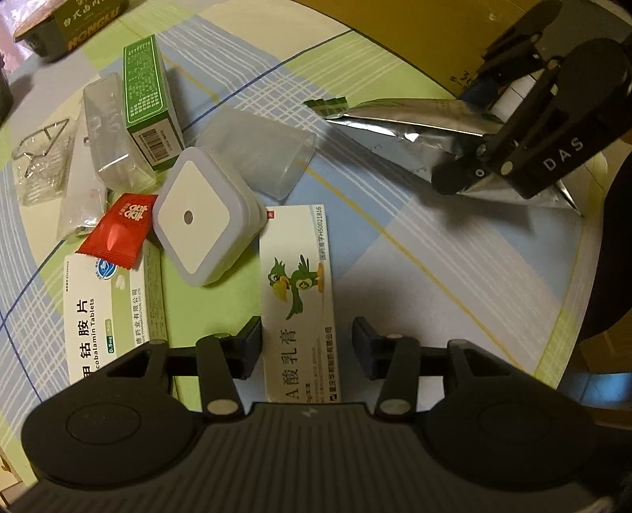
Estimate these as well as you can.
Operator: Let me check the distance from pixel (72,367) to pixel (469,37).
1. 7.7 inches 2. 10.9 inches 3. 15.5 inches
Robot: 3.
Operator: Please report the distance between the lens and pixel (469,37).
1. 2.7 inches 2. 7.1 inches 3. 4.3 inches
Robot: 2.
Operator: Checking: how far is pixel (504,99) from pixel (196,97)?
1. 13.1 inches 2. 28.3 inches
Robot: 1.
Operator: At what distance from the camera does pixel (504,99) appear?
1. 22.0 inches 2. 2.1 inches 3. 4.6 inches 4. 10.1 inches
Robot: 4.
Operator: Less than 4.5 inches between the lens and pixel (474,251)?
1. No 2. Yes
Robot: 1.
Operator: How much farther from the camera is pixel (196,97) than pixel (115,236)?
1. 1.6 inches 2. 2.8 inches
Robot: 2.
Operator: depth of pixel (239,193)
1. 5.3 inches 2. 3.1 inches 3. 9.2 inches
Robot: 1.
Operator: Give me the depth of pixel (72,367).
1. 5.1 inches 2. 3.0 inches 3. 1.8 inches
Robot: 1.
